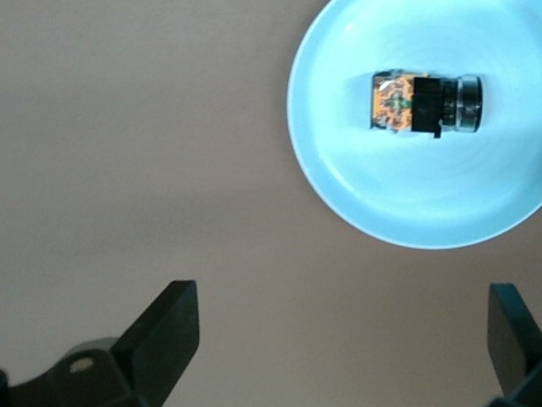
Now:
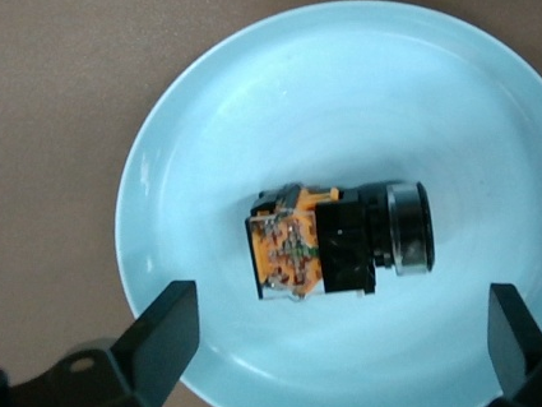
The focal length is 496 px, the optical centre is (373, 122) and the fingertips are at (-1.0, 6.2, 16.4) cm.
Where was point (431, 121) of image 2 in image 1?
[491, 43]
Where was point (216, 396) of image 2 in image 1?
[327, 193]
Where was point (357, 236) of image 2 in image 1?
[436, 98]
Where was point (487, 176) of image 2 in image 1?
[521, 86]
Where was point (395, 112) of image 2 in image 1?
[469, 34]
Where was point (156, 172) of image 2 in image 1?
[318, 47]
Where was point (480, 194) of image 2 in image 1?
[514, 97]
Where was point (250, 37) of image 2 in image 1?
out of view
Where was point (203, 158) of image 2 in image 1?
[346, 44]
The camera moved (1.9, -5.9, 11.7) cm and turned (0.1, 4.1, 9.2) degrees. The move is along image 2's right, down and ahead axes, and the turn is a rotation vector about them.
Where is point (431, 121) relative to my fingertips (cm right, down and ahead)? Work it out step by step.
In image 1: (491, 43)
Lens distortion: small
With the camera's turn undone = (491, 43) rotated by (-0.1, -4.1, -9.2) degrees = (440, 30)
Disparity in y = 30 - 121 = -91 px
Pixels from centre = 30 - 122 = -92 px
Depth = (focal length * move down - pixels from centre * move ahead) / disparity = (496 * (-5.9) - (-92) * 11.7) / (-91) = (-2926.4 - (-1076.4)) / (-91) = -1850 / (-91) = 20.3 cm
Right of the camera = (x - centre x) * depth / focal length = (431 - 373) * 20.3 / 496 = 2.4 cm
Down from the camera = (y - centre y) * depth / focal length = (121 - 122) * 20.3 / 496 = 0.0 cm
Offset = (right, down, depth) - fingertips = (2.4, 0.0, 20.3) - (-1.0, 6.2, 16.4) = (3.4, -6.2, 3.9) cm
Between the fingers? no
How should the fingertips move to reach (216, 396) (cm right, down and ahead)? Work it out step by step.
In image 1: (327, 193)
Lens distortion: small
With the camera's turn undone = (327, 193) rotated by (-0.1, -4.1, -9.2) degrees = (303, 204)
Disparity in y = 204 - 396 = -192 px
Pixels from centre = 204 - 122 = 82 px
Depth = (focal length * move down - pixels from centre * move ahead) / disparity = (496 * (-5.9) - 82 * 11.7) / (-192) = (-2926.4 - 959.4) / (-192) = -3885.8 / (-192) = 20.2 cm
Right of the camera = (x - centre x) * depth / focal length = (216 - 373) * 20.2 / 496 = -6.4 cm
Down from the camera = (y - centre y) * depth / focal length = (396 - 122) * 20.2 / 496 = 11.2 cm
Offset = (right, down, depth) - fingertips = (-6.4, 11.2, 20.2) - (-1.0, 6.2, 16.4) = (-5.4, 5.0, 3.8) cm
Between the fingers? no
